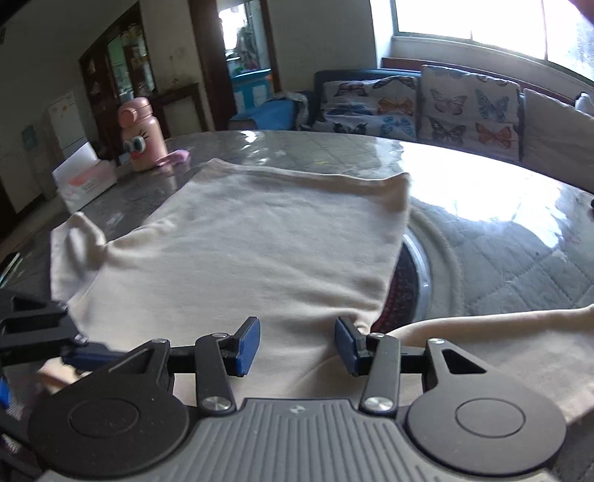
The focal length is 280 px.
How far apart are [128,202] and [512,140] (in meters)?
1.696

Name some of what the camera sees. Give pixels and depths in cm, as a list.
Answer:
- cream shirt (260, 241): 25.2 cm
- pink bottle (143, 135): 44.2 cm
- small pink cloth (175, 158): 46.7 cm
- round inset (416, 274): 20.0 cm
- white box (85, 174): 40.9 cm

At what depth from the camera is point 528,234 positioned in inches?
8.30

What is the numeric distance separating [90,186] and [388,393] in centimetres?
58.6

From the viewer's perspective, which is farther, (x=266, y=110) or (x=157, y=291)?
(x=266, y=110)

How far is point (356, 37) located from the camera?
4.521 ft

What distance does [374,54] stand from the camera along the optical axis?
55.58 inches

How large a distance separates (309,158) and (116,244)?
0.284m

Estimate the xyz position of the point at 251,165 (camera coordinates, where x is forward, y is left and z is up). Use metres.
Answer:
(0.368, 0.062, 0.128)

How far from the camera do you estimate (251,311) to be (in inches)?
7.58

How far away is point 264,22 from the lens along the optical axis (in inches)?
60.30

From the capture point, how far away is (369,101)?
54.99 inches

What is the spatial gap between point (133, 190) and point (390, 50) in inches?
90.59

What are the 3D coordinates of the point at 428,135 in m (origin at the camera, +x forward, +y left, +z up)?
(1.314, -0.738, 0.685)

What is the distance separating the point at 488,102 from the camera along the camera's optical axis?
104.8 cm

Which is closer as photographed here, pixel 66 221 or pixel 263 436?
pixel 263 436

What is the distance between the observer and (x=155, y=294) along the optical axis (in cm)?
21.5

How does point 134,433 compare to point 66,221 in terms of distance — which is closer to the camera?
point 134,433
